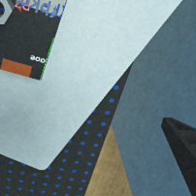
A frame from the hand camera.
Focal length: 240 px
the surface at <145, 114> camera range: 106.0 centimetres
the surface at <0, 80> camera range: 33.2 centimetres
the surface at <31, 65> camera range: 29.6 centimetres
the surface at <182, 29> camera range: 87.2 centimetres
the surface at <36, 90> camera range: 35.1 centimetres
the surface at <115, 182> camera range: 187.4 centimetres
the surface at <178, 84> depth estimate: 86.0 centimetres
